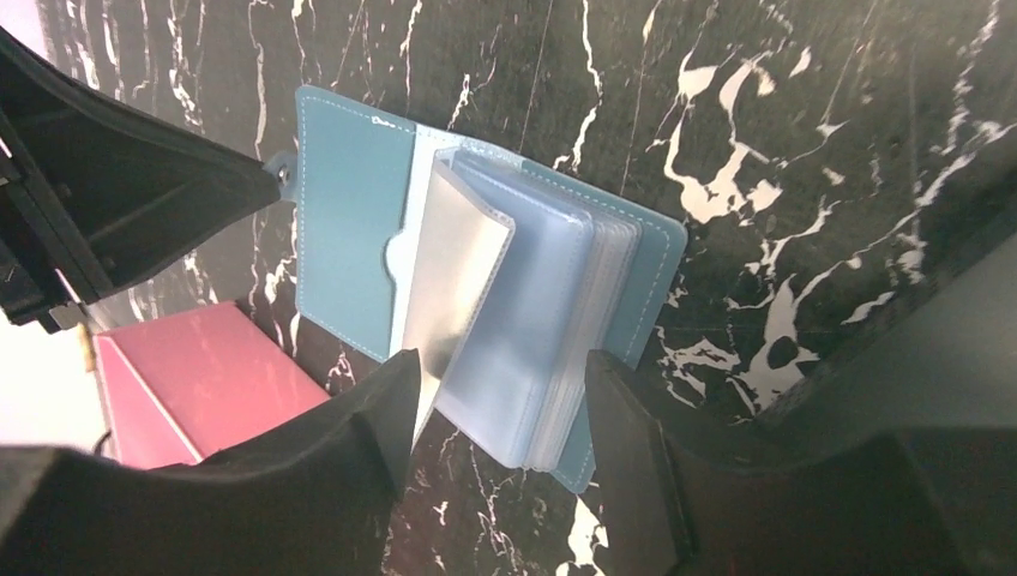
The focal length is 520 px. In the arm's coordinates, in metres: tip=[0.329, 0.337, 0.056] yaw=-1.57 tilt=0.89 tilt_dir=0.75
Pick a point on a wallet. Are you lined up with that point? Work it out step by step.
Wallet: at (481, 263)
Where the gripper would land if it went straight down: (507, 343)
Offset right in the picture ≈ 0.001 m
Offset up in the picture ≈ 0.027 m
Picture right, in the arm's axes = (cos(yaw), sin(yaw)) = (cos(-1.57), sin(-1.57)) = (0.001, -1.000)
Picture up, in the arm's axes = (-sin(yaw), cos(yaw)) = (1.000, 0.001)
Move = offset right × picture right + offset up × picture up = 0.001 × (0.001, -1.000) + 0.027 × (1.000, 0.001) = (0.027, -0.001) m
Target = tip + move = (0.329, 0.337) + (0.027, -0.001) = (0.356, 0.336) m
Distance to move = √(0.027² + (-0.001)²) = 0.027 m
Lined up (within 0.02 m)? 0.027 ≥ 0.02, so no
